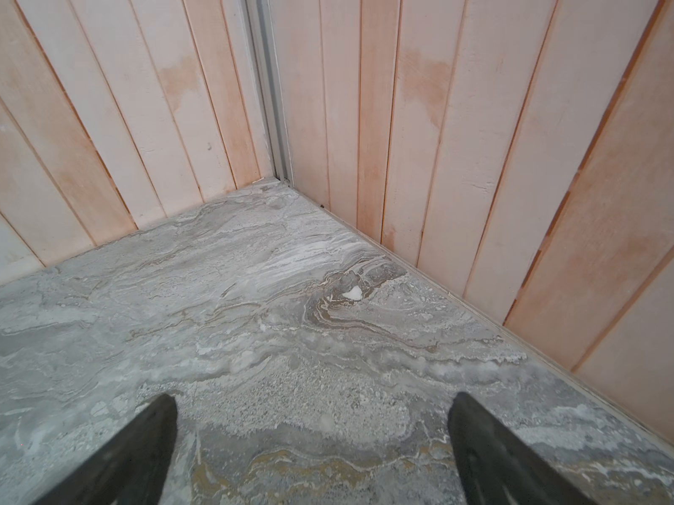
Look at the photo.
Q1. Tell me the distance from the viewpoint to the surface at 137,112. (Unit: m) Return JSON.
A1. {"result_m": 0.388}

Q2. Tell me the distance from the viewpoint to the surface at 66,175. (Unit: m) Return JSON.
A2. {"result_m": 0.368}

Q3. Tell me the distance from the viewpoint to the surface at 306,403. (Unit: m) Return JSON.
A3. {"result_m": 0.237}

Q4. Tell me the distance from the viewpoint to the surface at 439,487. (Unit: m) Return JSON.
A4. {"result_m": 0.194}

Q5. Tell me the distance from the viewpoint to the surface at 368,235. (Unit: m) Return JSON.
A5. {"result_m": 0.457}

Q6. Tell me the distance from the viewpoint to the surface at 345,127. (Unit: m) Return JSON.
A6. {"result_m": 0.399}

